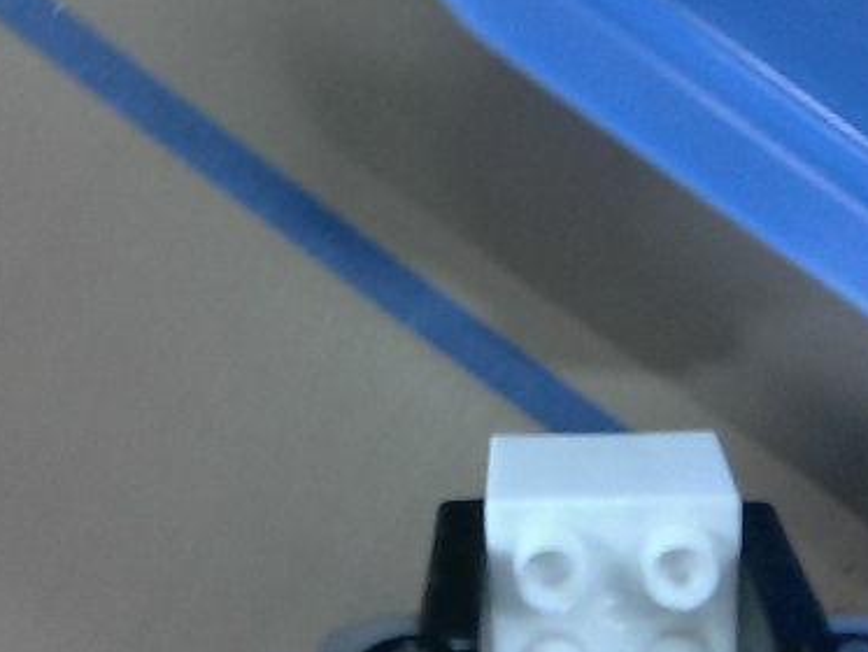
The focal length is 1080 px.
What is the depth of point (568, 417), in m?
0.227
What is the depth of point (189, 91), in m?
0.222
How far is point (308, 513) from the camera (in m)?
0.234
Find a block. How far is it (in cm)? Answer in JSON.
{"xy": [610, 529], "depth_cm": 13.8}
